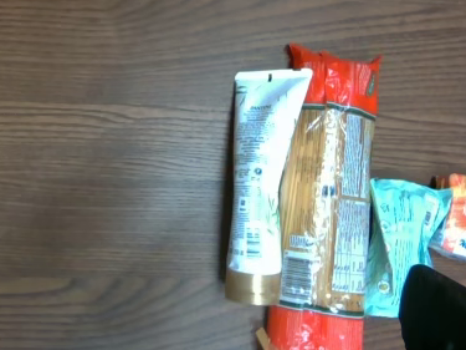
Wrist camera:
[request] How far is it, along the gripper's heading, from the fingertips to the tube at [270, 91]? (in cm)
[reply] Looks like 28.7cm.
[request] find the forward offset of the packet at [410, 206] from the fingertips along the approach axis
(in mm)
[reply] 239mm.
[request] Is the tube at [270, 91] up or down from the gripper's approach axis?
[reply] The gripper should go down.
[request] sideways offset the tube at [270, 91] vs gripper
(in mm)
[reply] Maybe 81mm to the right.
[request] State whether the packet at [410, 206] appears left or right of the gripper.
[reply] The answer is right.
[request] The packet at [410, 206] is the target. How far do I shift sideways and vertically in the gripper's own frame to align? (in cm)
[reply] It's 21.2cm to the right and 14.3cm down.
